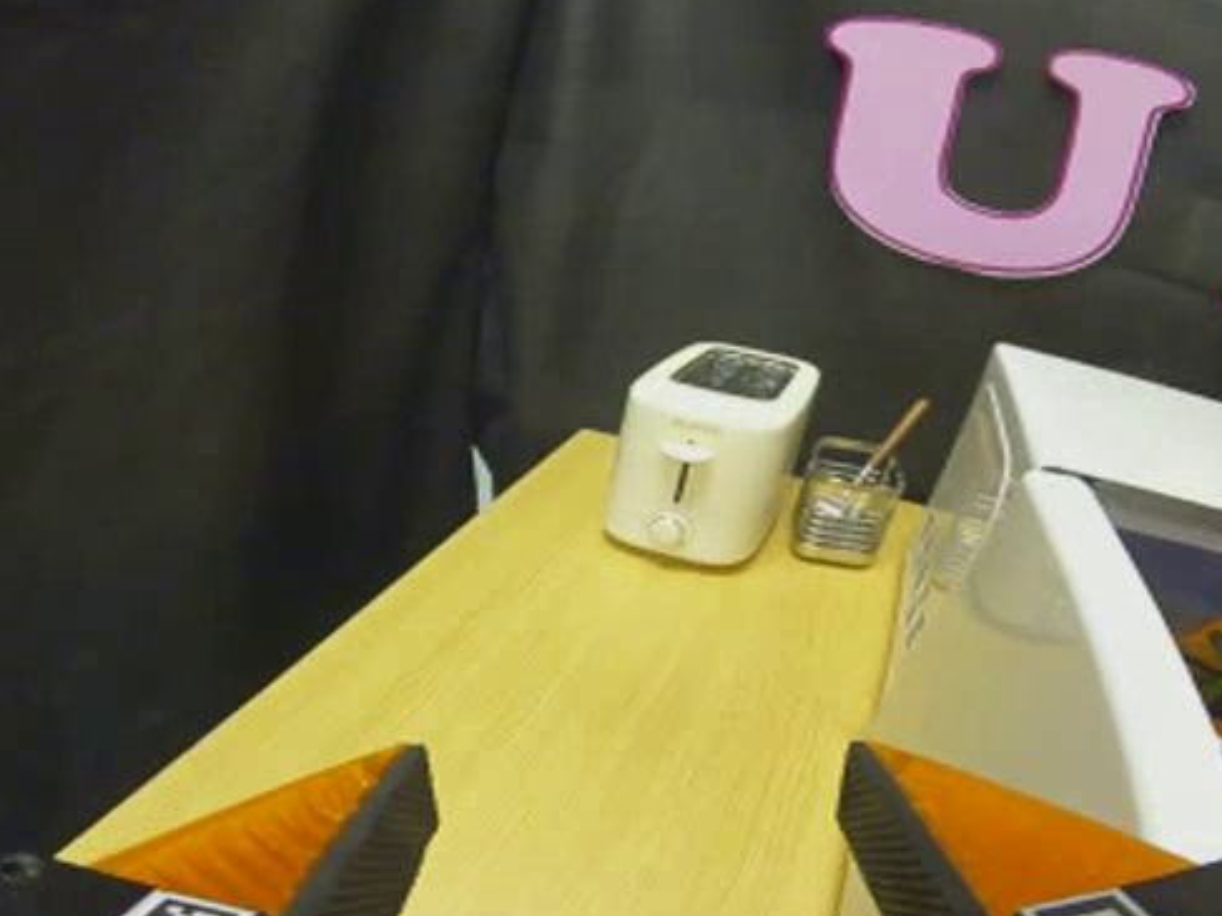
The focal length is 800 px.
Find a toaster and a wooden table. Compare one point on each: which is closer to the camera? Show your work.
Toaster: at (708, 452), depth ~ 54.3 cm
Wooden table: at (565, 726), depth ~ 42.2 cm
Compare the depths: 42.2 < 54.3
Closer: wooden table
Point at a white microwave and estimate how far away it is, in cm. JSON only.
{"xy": [1193, 488], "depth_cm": 31.1}
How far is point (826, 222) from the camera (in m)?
0.688
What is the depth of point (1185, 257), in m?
0.556
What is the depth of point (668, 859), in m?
0.345
